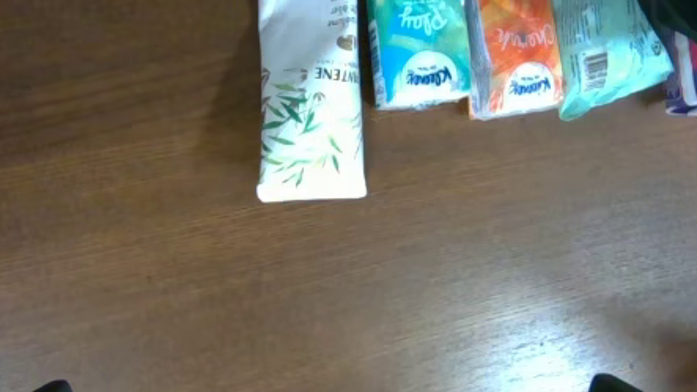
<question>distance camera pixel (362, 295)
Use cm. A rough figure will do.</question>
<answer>It's 32 cm away.</answer>
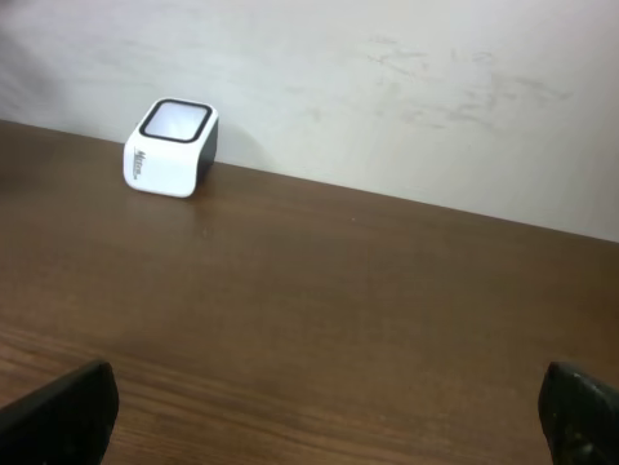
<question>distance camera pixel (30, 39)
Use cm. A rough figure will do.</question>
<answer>It's 60 cm away.</answer>
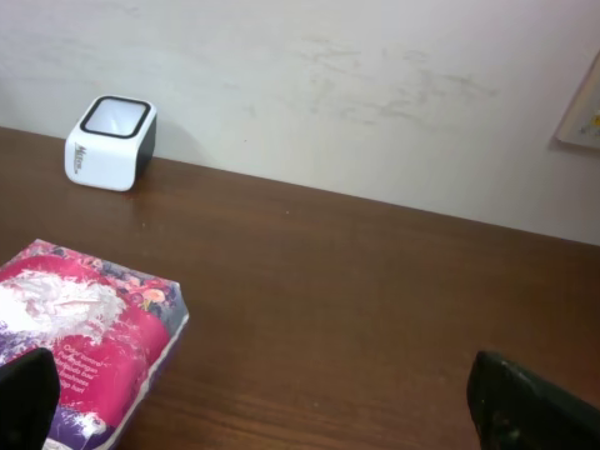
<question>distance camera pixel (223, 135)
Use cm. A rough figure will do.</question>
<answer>It's 60 cm away.</answer>
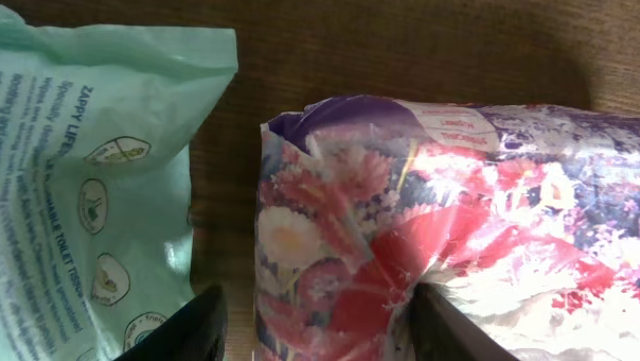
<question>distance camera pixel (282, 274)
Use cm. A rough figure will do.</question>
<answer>It's 7 cm away.</answer>
